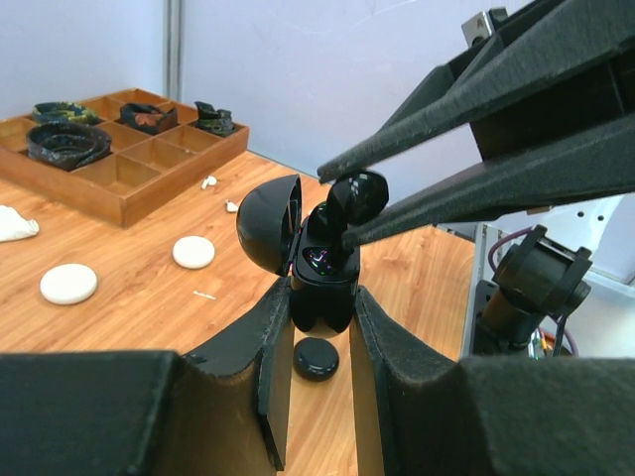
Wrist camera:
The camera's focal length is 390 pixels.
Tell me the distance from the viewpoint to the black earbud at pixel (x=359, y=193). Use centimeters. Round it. roughly 10 centimeters
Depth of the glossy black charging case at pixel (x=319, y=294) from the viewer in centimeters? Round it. roughly 11 centimeters
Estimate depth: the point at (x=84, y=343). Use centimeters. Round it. roughly 36 centimeters
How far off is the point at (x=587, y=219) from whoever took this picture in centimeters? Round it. roughly 40 centimeters
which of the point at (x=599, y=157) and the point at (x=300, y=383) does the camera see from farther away the point at (x=300, y=383)
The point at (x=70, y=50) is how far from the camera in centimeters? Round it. roughly 64 centimeters
